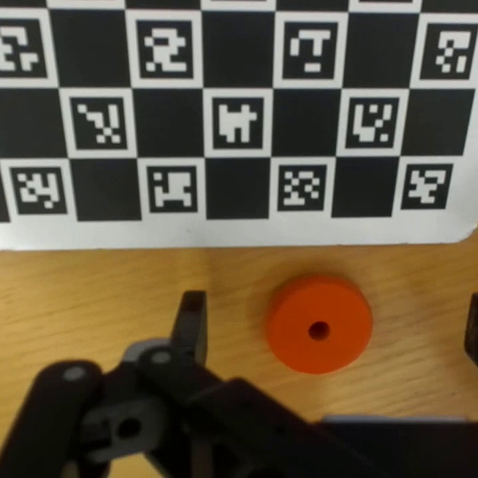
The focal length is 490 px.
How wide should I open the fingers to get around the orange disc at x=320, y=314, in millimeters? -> around 37 mm
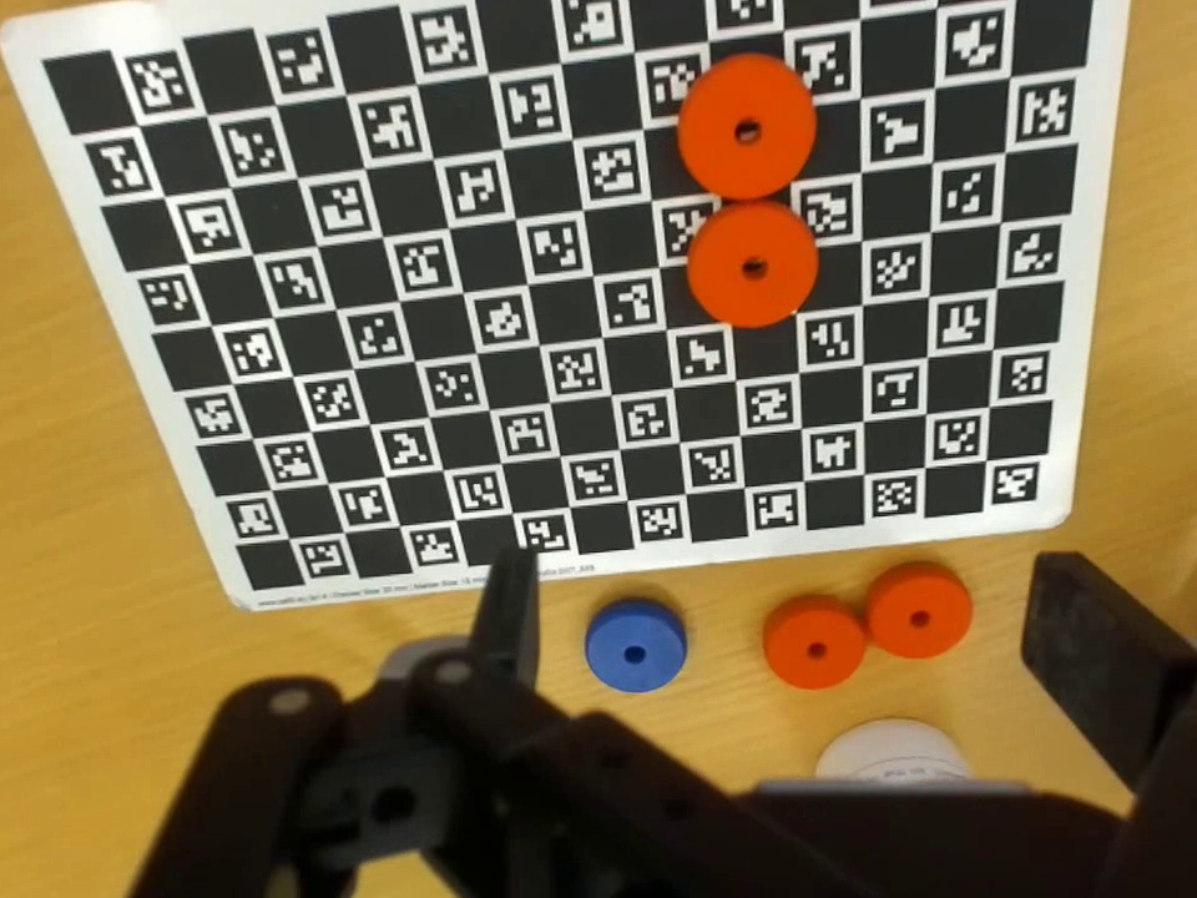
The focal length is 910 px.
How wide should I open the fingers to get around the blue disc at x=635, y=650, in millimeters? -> around 37 mm
